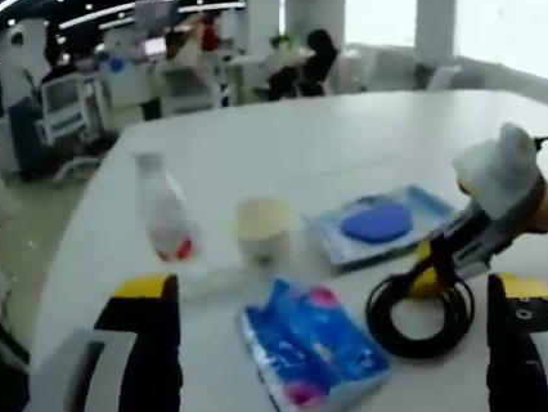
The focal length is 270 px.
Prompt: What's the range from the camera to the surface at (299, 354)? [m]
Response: 0.218m

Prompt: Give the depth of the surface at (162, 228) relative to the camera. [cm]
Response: 24.3cm

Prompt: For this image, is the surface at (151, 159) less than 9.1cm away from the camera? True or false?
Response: false

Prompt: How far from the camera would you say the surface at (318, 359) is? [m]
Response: 0.201m

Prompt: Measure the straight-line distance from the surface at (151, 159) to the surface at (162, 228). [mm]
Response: 64mm

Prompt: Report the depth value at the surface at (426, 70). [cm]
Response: 206.8cm

